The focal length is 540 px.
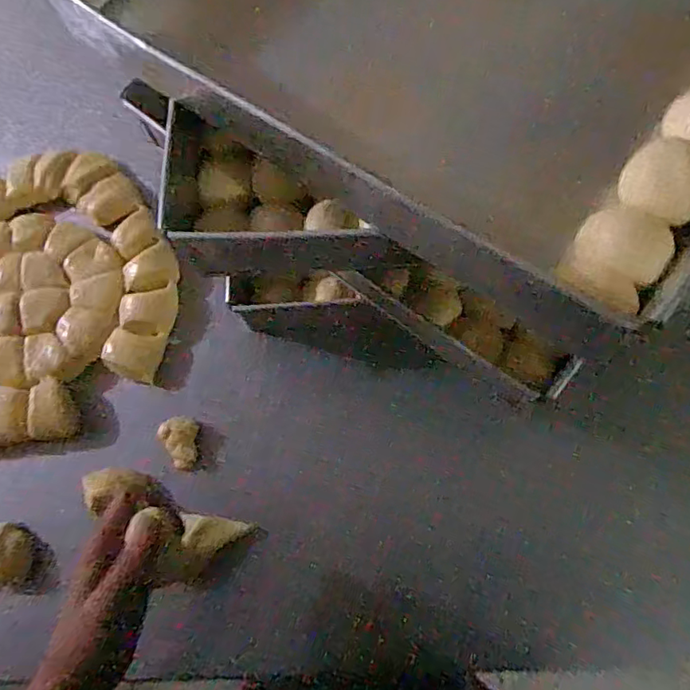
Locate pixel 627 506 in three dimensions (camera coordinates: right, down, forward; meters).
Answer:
(0.185, 0.106, 0.357)

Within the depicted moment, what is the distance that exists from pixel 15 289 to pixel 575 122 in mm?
609

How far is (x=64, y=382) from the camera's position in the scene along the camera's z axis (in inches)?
19.49

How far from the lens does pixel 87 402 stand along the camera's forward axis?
501mm

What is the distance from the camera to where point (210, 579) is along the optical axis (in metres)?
0.436

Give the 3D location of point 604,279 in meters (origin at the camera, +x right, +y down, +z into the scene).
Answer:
(0.123, -0.031, 0.258)

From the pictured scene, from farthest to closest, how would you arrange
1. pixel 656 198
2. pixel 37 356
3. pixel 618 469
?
pixel 37 356 → pixel 618 469 → pixel 656 198

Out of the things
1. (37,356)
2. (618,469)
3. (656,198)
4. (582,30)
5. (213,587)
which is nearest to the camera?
(656,198)

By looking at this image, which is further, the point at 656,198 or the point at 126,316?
the point at 126,316

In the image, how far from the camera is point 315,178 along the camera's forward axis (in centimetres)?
39.9

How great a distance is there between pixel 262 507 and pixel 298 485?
0.035m

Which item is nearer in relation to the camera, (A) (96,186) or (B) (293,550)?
(B) (293,550)

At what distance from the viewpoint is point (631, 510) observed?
1.165 feet

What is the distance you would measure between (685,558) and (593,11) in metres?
0.520

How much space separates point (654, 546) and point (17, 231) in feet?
2.003

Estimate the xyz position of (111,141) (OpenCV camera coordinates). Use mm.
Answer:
(-271, -236, 630)

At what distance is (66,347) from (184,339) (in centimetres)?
10.3

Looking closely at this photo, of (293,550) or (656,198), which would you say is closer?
(656,198)

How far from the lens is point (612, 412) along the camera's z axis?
0.369 m

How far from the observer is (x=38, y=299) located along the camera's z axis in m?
0.521

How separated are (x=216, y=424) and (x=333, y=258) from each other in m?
0.181

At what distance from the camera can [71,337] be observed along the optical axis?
1.636ft

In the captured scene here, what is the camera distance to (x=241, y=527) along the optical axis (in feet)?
1.496
